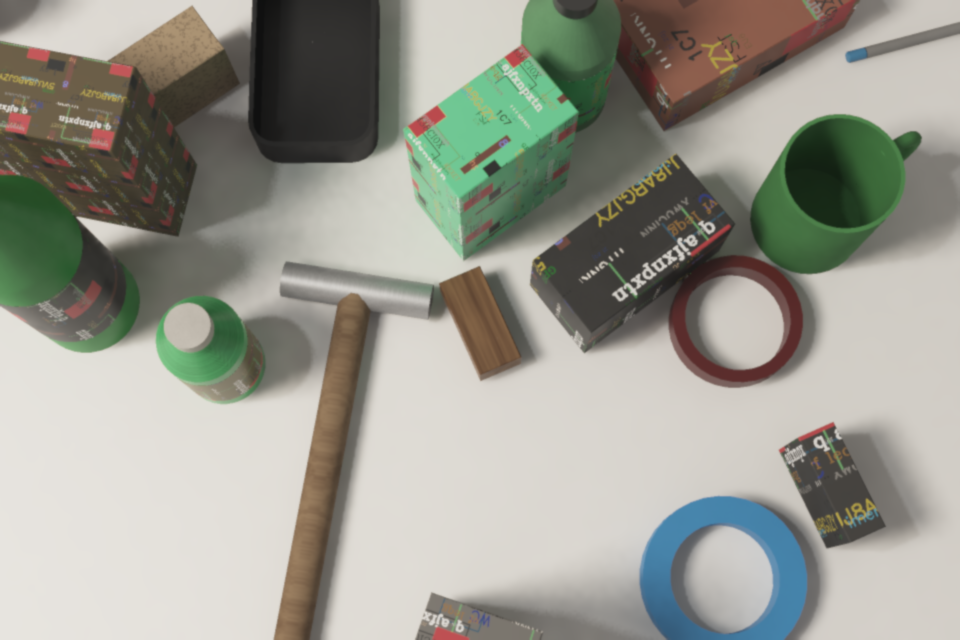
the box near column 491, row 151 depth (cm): 89.6
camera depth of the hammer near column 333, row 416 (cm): 99.0
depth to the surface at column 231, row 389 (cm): 97.5
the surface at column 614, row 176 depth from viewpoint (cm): 105.5
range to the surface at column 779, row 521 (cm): 97.3
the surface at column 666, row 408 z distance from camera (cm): 101.5
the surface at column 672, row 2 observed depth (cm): 102.2
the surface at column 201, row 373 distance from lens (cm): 92.3
